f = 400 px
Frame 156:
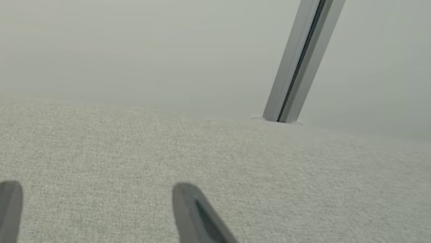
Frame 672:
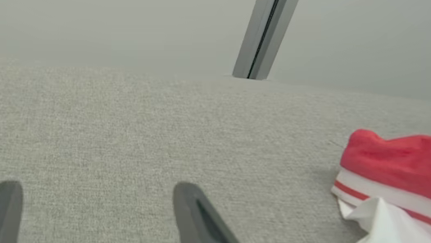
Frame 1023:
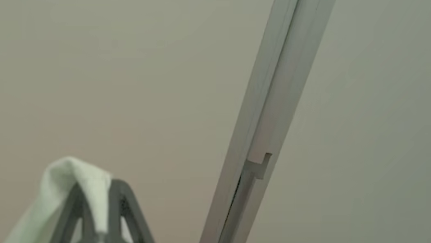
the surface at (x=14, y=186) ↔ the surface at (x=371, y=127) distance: 449 mm
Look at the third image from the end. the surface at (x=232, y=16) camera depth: 707 mm
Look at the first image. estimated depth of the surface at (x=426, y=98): 829 mm
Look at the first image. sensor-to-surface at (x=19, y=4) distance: 636 mm
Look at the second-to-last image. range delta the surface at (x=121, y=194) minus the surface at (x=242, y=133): -93 mm
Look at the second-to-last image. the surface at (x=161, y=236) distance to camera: 194 mm
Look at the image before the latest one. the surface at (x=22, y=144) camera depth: 229 mm
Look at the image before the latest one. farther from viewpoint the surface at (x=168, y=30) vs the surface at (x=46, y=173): the surface at (x=168, y=30)
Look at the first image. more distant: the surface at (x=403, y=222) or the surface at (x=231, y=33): the surface at (x=231, y=33)
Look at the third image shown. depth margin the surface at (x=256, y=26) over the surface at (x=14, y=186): 73 mm
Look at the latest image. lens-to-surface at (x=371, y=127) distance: 576 mm
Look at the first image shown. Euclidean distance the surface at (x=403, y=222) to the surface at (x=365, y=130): 546 mm
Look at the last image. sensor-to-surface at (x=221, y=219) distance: 531 mm
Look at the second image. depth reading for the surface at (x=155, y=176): 234 mm
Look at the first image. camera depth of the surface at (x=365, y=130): 843 mm
